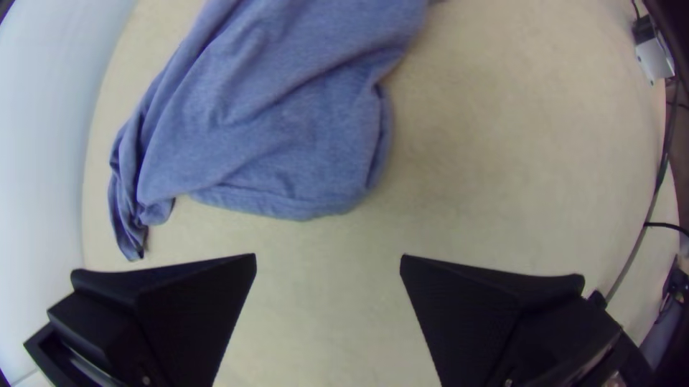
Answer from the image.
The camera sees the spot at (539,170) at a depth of 135 mm.
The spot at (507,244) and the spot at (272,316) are 218 mm apart.
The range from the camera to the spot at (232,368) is 258 mm.
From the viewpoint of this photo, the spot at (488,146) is 145 mm away.
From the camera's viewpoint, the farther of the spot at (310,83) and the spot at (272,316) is the spot at (272,316).
